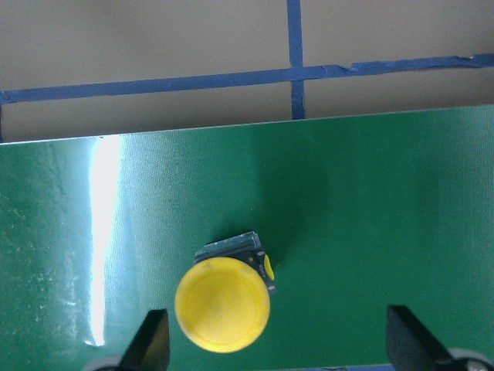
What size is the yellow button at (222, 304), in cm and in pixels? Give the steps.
Real size: about 4.2 cm
Opposite edges: (222, 257), (222, 352)
Size in pixels = 352 - 257 = 95 px
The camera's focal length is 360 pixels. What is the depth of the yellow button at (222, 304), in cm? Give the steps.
Distance = focal length * real size / size in pixels = 360 * 4.2 / 95 = 15.9 cm
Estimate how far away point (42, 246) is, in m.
0.223
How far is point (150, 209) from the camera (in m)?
0.218
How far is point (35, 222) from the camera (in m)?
0.222
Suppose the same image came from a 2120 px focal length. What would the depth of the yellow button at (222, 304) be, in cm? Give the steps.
Distance = focal length * real size / size in pixels = 2120 * 4.2 / 95 = 93.7 cm
